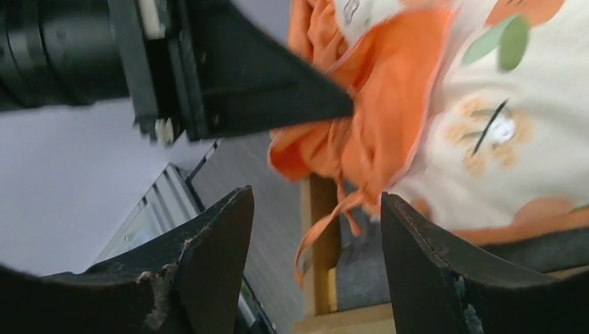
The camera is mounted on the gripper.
Please report the distance between the lens and pixel (153, 332).
[a] 414 mm [b] 224 mm [c] 121 mm [d] 66 mm
[d]
Report the depth value at pixel (127, 132).
[a] 343 mm [b] 192 mm [c] 1093 mm [d] 612 mm
[d]
Is it pixel (241, 252) or pixel (148, 296) that's closer to the camera?
[a] pixel (148, 296) [b] pixel (241, 252)
[a]
